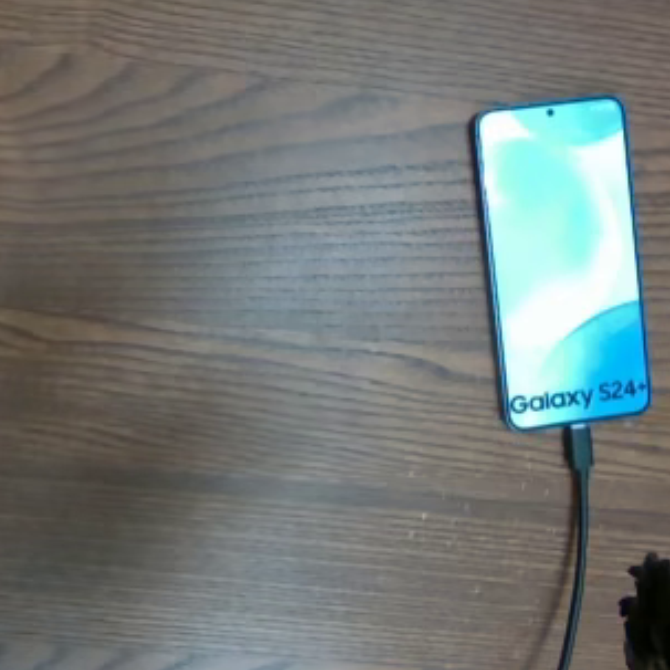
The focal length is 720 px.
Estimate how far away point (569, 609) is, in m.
0.37
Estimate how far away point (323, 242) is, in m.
0.35
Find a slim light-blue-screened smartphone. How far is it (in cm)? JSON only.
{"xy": [551, 147], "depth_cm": 34.4}
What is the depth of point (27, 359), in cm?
34.1
